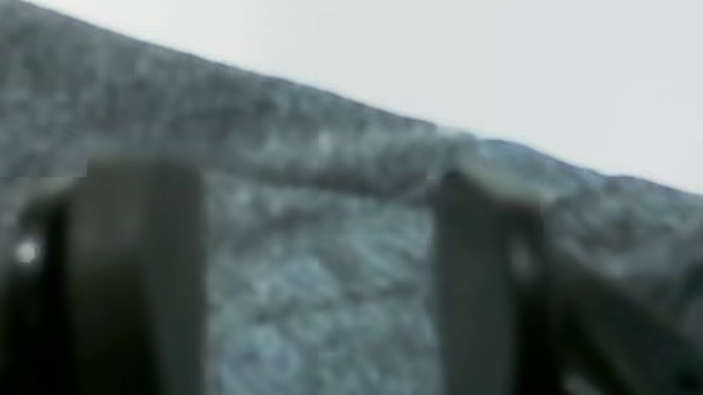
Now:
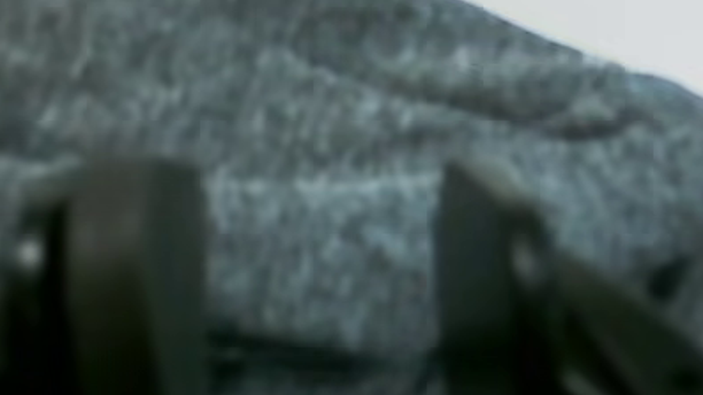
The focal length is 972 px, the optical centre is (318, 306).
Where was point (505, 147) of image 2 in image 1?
[376, 222]
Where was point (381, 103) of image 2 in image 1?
[252, 193]
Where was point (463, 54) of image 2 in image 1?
[324, 137]
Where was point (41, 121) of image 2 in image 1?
out of view
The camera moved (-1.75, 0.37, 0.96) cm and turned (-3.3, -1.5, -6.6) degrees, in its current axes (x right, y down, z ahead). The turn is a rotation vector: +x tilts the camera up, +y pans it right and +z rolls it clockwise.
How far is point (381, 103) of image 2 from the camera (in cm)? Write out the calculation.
In image 1: (252, 193)
Lens distortion: small
Corrected for the turn = (252, 193) rotated by (3.3, 1.5, 6.6) degrees = (294, 131)
Shift in x = 294 - 381 = -87 px
Pixels from centre = 294 - 318 = -24 px
Depth = (focal length * move right - pixels from centre * move ahead) / shift = (972 * (-1.75) - (-24) * 0.96) / (-87) = (-1701 - (-23.04)) / (-87) = -1677.96 / (-87) = 19.3 cm
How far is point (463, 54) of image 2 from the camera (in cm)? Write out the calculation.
In image 1: (324, 137)
Lens distortion: small
Corrected for the turn = (324, 137) rotated by (3.3, 1.5, 6.6) degrees = (373, 82)
Shift in x = 373 - 463 = -90 px
Pixels from centre = 373 - 318 = 55 px
Depth = (focal length * move right - pixels from centre * move ahead) / shift = (972 * (-1.75) - 55 * 0.96) / (-90) = (-1701 - 52.8) / (-90) = -1753.8 / (-90) = 19.5 cm
